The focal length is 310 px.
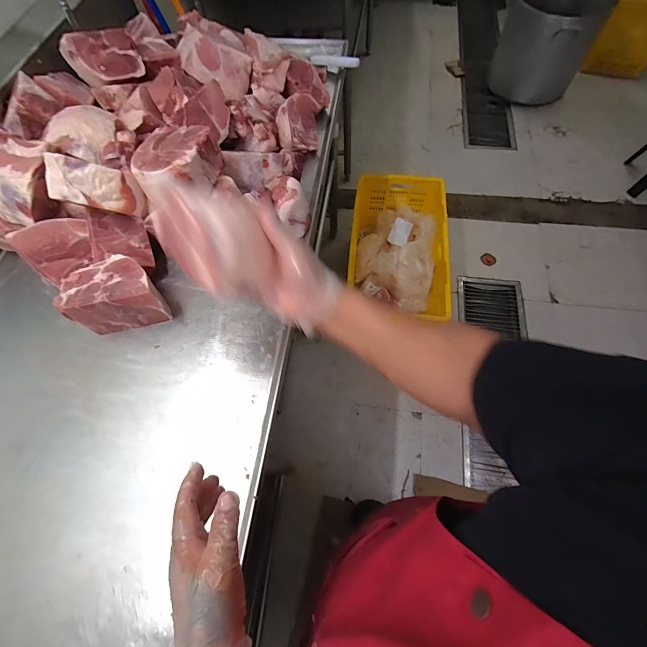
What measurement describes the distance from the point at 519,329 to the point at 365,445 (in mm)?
921

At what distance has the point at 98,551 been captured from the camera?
464 millimetres

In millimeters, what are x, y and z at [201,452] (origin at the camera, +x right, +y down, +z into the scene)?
(-201, 213, 519)

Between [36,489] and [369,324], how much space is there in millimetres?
589

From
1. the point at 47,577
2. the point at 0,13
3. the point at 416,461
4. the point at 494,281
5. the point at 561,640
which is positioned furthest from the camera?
the point at 494,281

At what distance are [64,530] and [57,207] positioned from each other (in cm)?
59.2

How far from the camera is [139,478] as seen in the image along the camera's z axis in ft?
1.653

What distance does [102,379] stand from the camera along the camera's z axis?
569mm

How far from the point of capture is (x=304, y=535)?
3.804 feet

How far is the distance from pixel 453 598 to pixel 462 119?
2404mm

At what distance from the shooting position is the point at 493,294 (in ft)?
5.116

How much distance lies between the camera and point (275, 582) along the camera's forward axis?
1010mm

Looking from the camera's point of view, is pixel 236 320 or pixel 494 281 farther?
pixel 494 281

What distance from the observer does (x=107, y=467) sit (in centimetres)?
51.0

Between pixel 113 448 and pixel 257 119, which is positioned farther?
pixel 257 119

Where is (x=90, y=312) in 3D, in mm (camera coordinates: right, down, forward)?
(-398, -19, 536)

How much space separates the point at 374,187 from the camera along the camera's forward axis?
1.411m

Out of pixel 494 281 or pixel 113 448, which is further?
pixel 494 281

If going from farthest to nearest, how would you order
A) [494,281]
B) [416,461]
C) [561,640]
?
[494,281] → [416,461] → [561,640]

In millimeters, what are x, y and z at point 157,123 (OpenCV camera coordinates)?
(-368, -444, 696)

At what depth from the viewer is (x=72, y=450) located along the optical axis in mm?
522

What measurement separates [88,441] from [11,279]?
0.410 metres

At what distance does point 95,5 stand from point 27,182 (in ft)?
2.302
